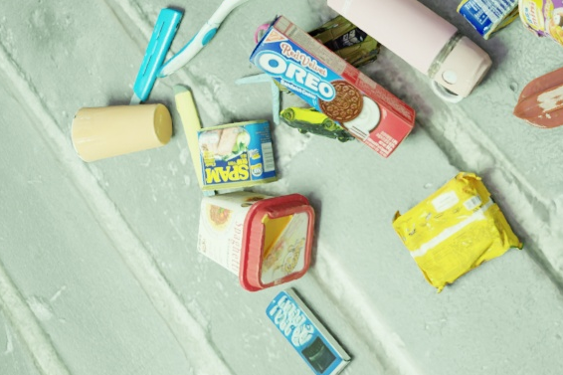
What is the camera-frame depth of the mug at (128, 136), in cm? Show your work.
Edge pixels: (71, 135), (173, 128)
Physical size parallel to the image plane ≈ 14.3 cm
Size in the image = √((173 − 71)² + (135 − 128)²) = 102 px
Focal length ≈ 910 px
Distance from the camera = focal length × physical size / size in the image = 910 × 14.3 / 102 = 127.6 cm
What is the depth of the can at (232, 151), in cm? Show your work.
Edge pixels: (198, 161), (273, 150)
Physical size parallel to the image plane ≈ 10.1 cm
Size in the image = √((273 − 198)² + (161 − 150)²) = 76 px
Distance from the camera = focal length × physical size / size in the image = 910 × 10.1 / 76 = 120.9 cm
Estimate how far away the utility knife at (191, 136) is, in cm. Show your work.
Edge pixels: (174, 87), (203, 186)
Physical size parallel to the image plane ≈ 14.2 cm
Size in the image = √((203 − 174)² + (186 − 87)²) = 103 px
Distance from the camera = focal length × physical size / size in the image = 910 × 14.2 / 103 = 125.5 cm
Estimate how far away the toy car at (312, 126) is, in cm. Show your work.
Edge pixels: (279, 117), (349, 133)
Physical size parallel to the image plane ≈ 9.0 cm
Size in the image = √((349 − 279)² + (133 − 117)²) = 72 px
Distance from the camera = focal length × physical size / size in the image = 910 × 9.0 / 72 = 113.8 cm
